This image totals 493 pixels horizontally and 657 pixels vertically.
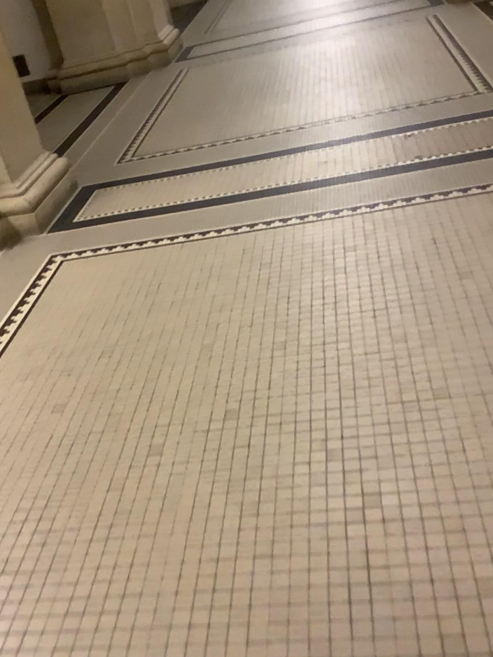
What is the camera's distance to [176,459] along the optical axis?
2050 mm

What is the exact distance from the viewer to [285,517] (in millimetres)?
1780

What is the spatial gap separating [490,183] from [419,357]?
1358mm

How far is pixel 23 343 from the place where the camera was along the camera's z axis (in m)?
2.85

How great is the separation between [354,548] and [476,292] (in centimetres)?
117

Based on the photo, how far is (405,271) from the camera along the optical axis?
8.93 feet

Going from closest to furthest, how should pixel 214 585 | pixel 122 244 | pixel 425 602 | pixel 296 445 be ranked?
pixel 425 602
pixel 214 585
pixel 296 445
pixel 122 244

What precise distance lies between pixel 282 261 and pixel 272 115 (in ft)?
7.49

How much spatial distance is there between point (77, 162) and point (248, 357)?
9.66 feet

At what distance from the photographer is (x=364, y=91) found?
496cm

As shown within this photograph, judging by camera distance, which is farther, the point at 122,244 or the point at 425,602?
the point at 122,244

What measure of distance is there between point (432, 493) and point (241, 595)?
0.53m

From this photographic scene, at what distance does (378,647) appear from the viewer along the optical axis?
1.44m

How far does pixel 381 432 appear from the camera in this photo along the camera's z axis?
1987 millimetres

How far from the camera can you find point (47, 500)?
2.01 m

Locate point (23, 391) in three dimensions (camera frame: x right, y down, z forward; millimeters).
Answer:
(-799, 225, 2540)

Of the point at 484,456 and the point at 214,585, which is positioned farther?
the point at 484,456

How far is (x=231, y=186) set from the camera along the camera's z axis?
393 cm

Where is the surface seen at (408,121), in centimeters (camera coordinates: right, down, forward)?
(95, -121, 424)

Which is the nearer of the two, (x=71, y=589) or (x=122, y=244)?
(x=71, y=589)

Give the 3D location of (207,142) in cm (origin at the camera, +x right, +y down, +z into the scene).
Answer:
(-26, -122, 471)

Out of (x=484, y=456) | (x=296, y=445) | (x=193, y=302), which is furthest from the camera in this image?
(x=193, y=302)

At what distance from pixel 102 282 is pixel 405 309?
1.40 m
